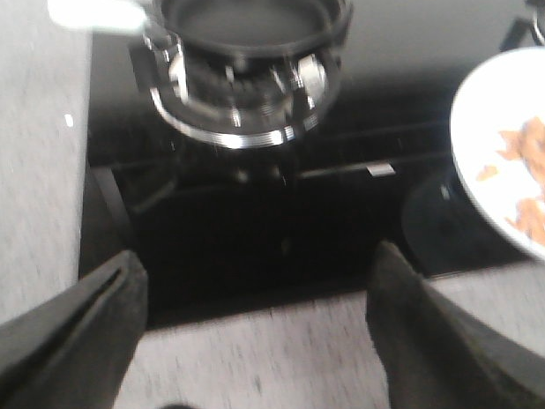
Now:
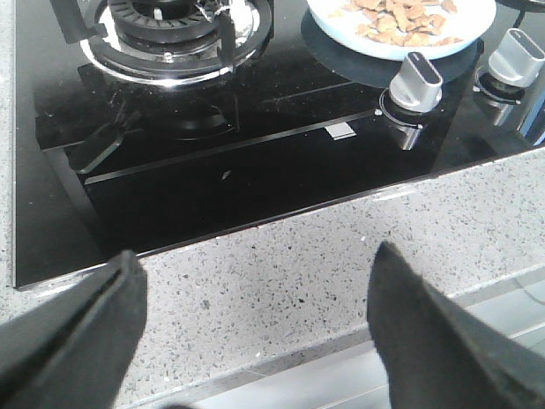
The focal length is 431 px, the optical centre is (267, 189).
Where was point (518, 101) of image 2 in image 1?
out of view
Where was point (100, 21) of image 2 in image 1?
[173, 73]
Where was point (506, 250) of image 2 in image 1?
out of view
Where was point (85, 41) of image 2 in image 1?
[156, 91]
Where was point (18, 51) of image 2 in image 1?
[91, 94]
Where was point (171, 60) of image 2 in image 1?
[239, 122]
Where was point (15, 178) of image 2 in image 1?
[81, 229]
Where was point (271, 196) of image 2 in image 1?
[331, 275]
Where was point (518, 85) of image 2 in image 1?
out of view
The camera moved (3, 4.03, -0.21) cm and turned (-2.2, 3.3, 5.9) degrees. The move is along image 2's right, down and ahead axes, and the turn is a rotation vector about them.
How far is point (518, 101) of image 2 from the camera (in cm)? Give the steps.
Same point in image 1: out of view, so can't triangulate
Depth by eye ≈ 37.5 cm
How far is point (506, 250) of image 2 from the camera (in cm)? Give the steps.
Same point in image 1: out of view, so can't triangulate
Depth by eye ≈ 29.2 cm
